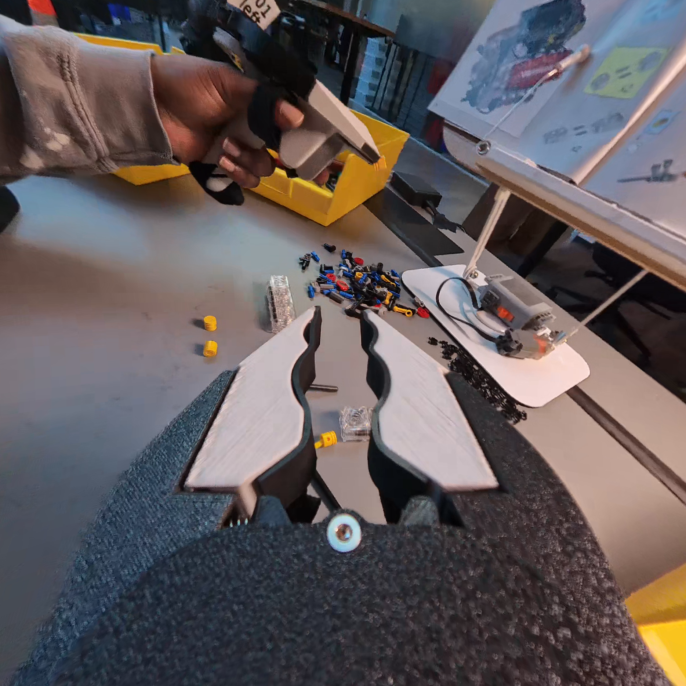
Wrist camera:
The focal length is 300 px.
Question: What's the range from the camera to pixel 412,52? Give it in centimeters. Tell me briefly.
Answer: In camera coordinates, pixel 412,52 has a depth of 440.0 centimeters.

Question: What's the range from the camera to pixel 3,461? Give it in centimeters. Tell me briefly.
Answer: In camera coordinates, pixel 3,461 has a depth of 16.0 centimeters.

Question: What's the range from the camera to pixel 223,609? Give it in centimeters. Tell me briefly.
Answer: In camera coordinates, pixel 223,609 has a depth of 4.3 centimeters.

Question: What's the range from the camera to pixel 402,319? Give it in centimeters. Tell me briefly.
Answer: In camera coordinates, pixel 402,319 has a depth of 34.0 centimeters.

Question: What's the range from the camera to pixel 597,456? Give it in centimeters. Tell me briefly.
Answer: In camera coordinates, pixel 597,456 has a depth of 27.5 centimeters.

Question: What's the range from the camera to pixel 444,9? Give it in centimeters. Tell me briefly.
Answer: In camera coordinates, pixel 444,9 has a depth of 386.7 centimeters.

